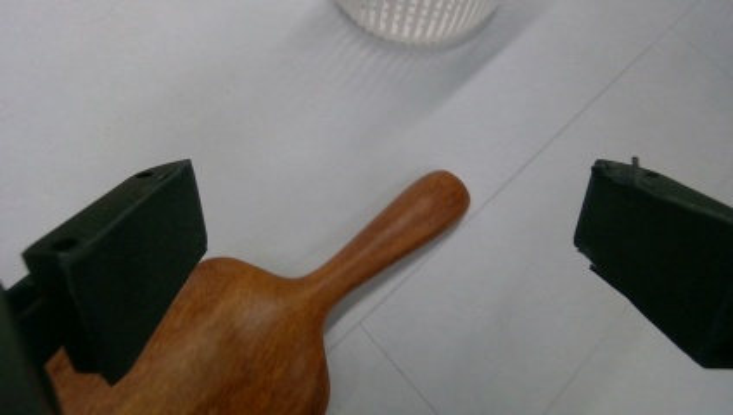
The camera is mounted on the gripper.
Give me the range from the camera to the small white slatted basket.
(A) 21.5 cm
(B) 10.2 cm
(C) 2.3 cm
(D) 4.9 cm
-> A
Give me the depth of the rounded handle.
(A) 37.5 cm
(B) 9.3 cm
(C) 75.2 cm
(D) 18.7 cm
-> D
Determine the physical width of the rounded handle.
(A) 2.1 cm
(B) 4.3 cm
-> A
